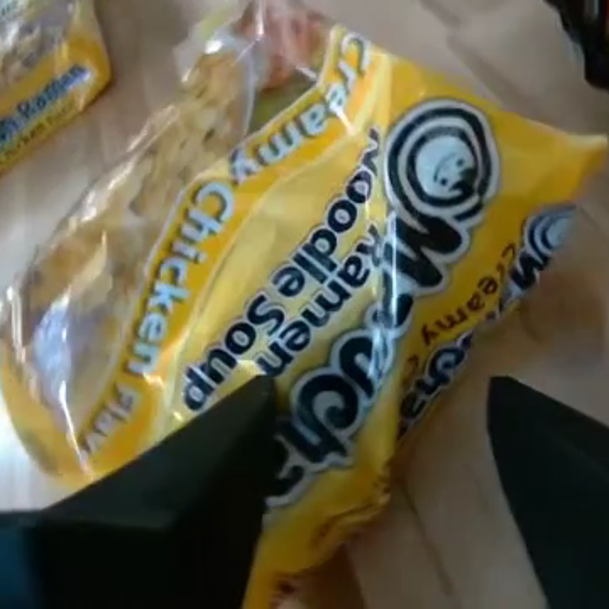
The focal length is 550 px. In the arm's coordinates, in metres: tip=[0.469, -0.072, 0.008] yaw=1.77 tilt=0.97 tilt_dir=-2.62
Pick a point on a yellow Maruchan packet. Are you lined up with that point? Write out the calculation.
Yellow Maruchan packet: pixel (301, 305)
Spot straight below the gripper: (390, 404)
Error right in the picture ≈ -0.011 m
Error up in the picture ≈ 0.016 m
Picture right, in the arm's axes = (cos(yaw), sin(yaw)) = (cos(1.77), sin(1.77)) = (-0.198, 0.980)
Picture up, in the arm's axes = (-sin(yaw), cos(yaw)) = (-0.980, -0.198)
Move = error right * picture right + error up * picture up = -0.011 * (-0.198, 0.980) + 0.016 * (-0.980, -0.198) = (-0.014, -0.014) m
Goal = tip + move = (0.469, -0.072) + (-0.014, -0.014) = (0.455, -0.086) m
Distance to move = sqrt((-0.014)^2 + (-0.014)^2) = 0.01980 m
Lined up (within 0.02 m)? 0.01980 < 0.02, so yes
